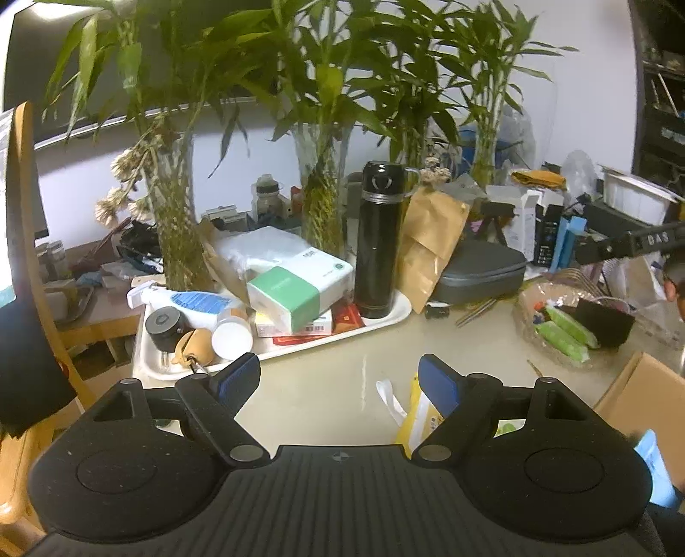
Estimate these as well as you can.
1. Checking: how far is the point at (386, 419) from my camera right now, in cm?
33.8 cm
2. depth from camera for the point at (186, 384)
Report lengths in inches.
3.5 in
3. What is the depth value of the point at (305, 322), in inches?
16.8 in
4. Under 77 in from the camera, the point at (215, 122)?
yep
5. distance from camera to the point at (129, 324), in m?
0.631 m
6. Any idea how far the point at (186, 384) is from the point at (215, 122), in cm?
100.4 cm
